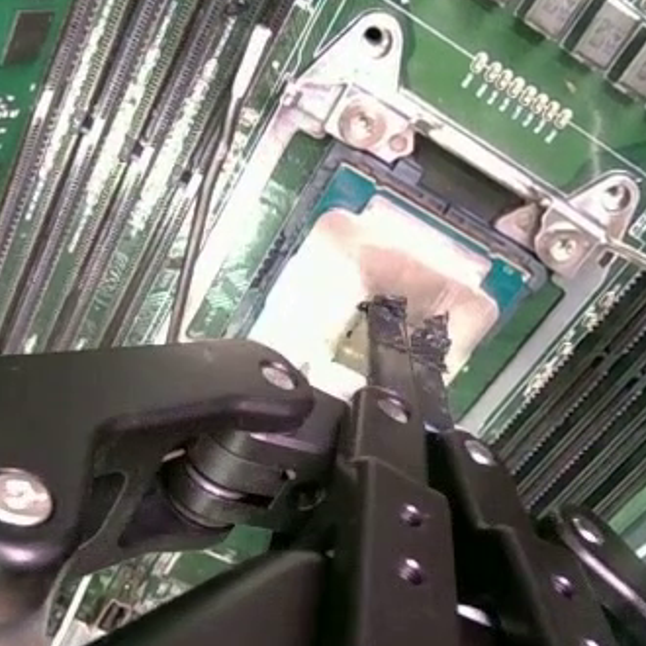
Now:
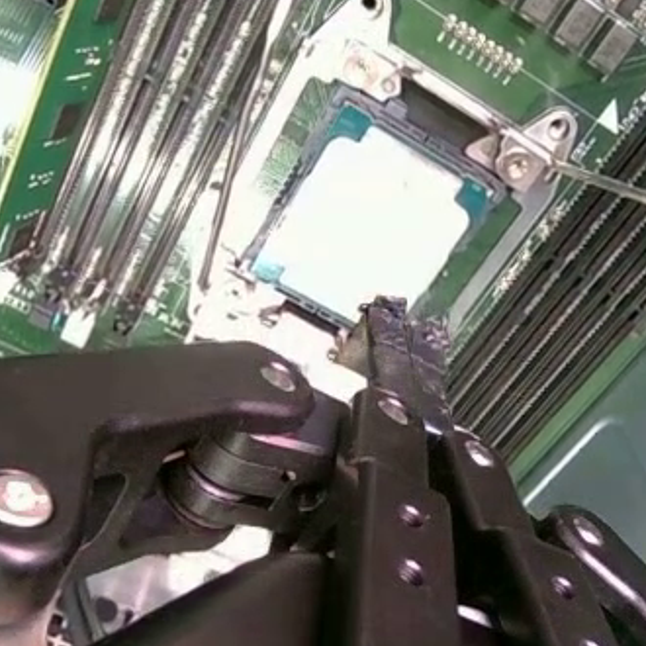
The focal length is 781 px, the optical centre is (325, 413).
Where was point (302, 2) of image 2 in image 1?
[285, 35]
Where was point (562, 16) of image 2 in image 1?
[628, 57]
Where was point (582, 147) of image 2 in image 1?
[644, 220]
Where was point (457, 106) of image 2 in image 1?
[486, 171]
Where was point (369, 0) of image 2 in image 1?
[373, 34]
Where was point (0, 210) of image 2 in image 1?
out of view
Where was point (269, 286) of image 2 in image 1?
hidden
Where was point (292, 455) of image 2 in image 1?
moved
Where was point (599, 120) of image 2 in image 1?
out of view
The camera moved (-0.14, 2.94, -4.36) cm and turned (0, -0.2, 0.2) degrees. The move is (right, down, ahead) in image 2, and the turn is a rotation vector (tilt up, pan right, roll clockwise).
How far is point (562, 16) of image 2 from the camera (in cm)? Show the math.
Same point in image 1: (628, 57)
Lens distortion: small
With the camera's turn undone = (628, 57) rotated by (0, 0.2, -0.2) degrees = (630, 55)
Parallax in x = 630 - 562 = 68 px
Pixels from centre = 630 - 325 = 305 px
Depth = (focal length · move right - pixels from centre · move ahead) / parallax = (781 · (-0.14) - 305 · (-4.36)) / 68 = (-109.34 - (-1329.8)) / 68 = 1220.46 / 68 = 17.9 cm
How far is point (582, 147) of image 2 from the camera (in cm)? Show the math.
Same point in image 1: (644, 220)
Lens distortion: small
With the camera's turn undone = (644, 220) rotated by (0, 0.2, -0.2) degrees = (647, 219)
Parallax in y = 219 - 147 = 72 px
Pixels from centre = 219 - 413 = -194 px
Depth = (focal length · move down - pixels from centre · move ahead) / parallax = (781 · 2.94 - (-194) · (-4.36)) / 72 = (2296.14 - 845.84) / 72 = 1450.3 / 72 = 20.1 cm
